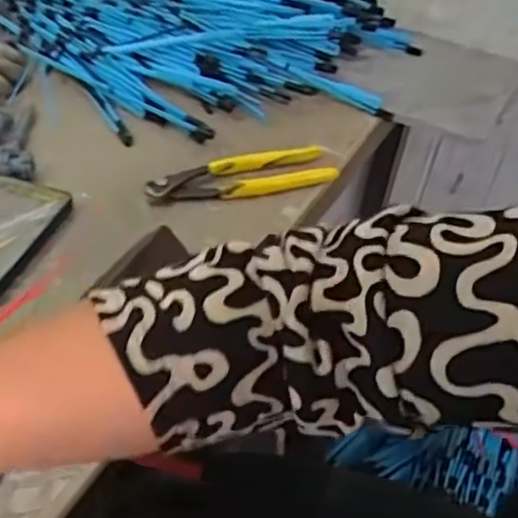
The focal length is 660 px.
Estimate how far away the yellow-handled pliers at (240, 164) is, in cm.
56.6
